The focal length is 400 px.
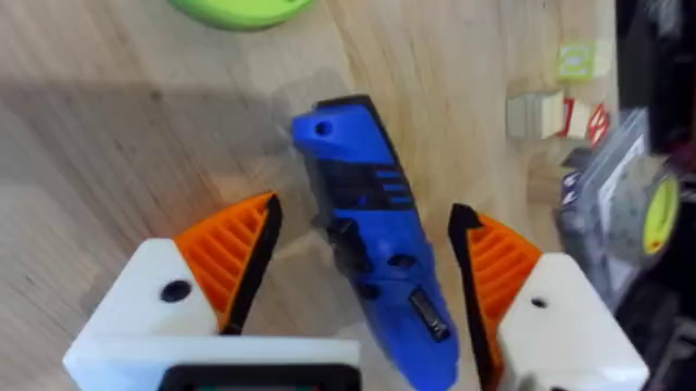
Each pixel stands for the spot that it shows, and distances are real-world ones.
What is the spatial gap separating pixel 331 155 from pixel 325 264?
0.076 m

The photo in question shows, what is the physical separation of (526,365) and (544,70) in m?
0.275

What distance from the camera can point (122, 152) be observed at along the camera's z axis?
0.157m

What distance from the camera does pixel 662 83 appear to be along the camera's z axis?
9.419 ft

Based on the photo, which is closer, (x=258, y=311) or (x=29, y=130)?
(x=29, y=130)

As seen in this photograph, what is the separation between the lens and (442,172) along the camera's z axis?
27.3 centimetres

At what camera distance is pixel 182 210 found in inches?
6.89

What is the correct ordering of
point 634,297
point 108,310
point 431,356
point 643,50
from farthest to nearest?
point 643,50 > point 634,297 > point 431,356 > point 108,310

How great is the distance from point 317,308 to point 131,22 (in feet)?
0.549

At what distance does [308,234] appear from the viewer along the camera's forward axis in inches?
8.55

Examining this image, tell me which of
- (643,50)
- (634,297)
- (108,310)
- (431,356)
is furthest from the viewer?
(643,50)

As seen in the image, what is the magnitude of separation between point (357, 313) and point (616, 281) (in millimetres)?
317

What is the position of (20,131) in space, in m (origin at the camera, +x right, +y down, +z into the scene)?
(-0.115, -0.020, 0.137)

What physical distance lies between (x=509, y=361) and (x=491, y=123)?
20.8 centimetres

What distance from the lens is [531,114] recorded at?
0.947ft

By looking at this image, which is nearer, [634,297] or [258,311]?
[258,311]

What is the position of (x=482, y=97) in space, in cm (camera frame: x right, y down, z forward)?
(9.2, -6.6, 28.4)

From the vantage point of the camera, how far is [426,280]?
0.720 feet

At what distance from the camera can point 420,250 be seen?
214mm

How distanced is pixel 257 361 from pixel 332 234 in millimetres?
93

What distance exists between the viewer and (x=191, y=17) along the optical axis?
0.162m

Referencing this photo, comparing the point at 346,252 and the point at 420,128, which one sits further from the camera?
the point at 420,128

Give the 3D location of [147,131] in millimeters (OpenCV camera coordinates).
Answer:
(-83, -23, 160)
